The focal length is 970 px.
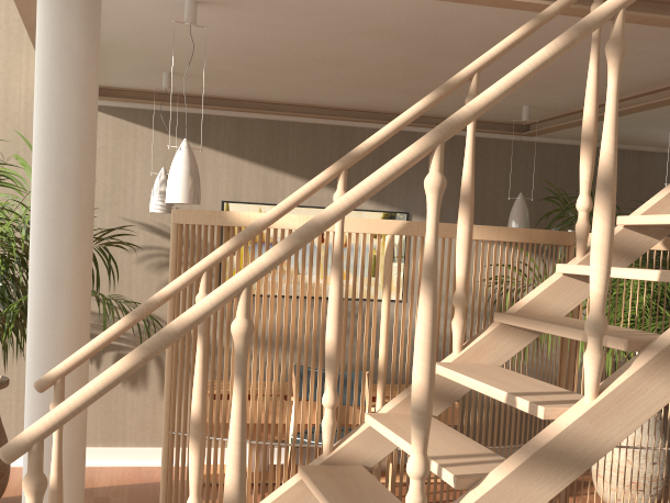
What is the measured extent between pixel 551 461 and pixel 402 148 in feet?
15.7

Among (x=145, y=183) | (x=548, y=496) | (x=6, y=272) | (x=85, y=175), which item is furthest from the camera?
(x=145, y=183)

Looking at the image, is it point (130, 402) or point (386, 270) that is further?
point (130, 402)

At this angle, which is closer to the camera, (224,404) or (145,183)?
(224,404)

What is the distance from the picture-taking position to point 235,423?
2093 millimetres

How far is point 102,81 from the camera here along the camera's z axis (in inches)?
241

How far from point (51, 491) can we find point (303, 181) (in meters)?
4.05

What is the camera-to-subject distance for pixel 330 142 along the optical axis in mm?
6760

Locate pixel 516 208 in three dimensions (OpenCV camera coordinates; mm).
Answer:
(1137, -269, 6104)

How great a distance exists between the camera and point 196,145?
258 inches

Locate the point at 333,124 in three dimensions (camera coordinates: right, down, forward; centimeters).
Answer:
(-1, -87, 675)

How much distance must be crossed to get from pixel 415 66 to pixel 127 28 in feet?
4.77

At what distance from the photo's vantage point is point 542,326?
111 inches

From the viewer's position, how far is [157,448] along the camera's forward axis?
6.52 metres

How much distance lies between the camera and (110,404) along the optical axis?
646 cm

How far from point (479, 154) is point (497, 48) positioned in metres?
3.84

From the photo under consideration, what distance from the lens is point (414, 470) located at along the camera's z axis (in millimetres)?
2179

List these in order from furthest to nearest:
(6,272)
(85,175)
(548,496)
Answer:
(6,272) > (85,175) > (548,496)

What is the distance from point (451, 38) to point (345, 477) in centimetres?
221

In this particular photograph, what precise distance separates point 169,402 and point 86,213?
72 cm

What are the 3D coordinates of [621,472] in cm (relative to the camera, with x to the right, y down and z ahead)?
(173, 134, 580)

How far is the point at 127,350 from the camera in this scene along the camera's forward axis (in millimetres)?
6478

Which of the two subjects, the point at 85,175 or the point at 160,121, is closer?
the point at 85,175
